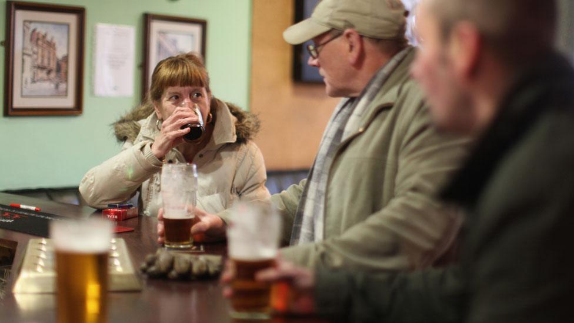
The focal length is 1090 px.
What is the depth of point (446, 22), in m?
1.644
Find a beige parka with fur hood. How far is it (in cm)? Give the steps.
Location: (213, 163)
Edge pixels: (84, 175), (261, 154)
Size in the image = sqrt((261 - 84)^2 + (175 - 154)^2) = 178 px
Actual size ≈ 50.0 cm
Depth = focal length * actual size / size in the image = 1090 * 50.0 / 178 = 306.2 cm
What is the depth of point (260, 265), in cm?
176.5
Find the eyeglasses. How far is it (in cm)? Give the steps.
Location: (316, 47)
Edge pixels: (309, 53), (341, 33)
Size in the image = sqrt((341 - 309)^2 + (53 - 33)^2) = 38 px
Actual size ≈ 8.5 cm
Depth = focal length * actual size / size in the image = 1090 * 8.5 / 38 = 243.8 cm
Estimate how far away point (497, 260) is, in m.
1.548
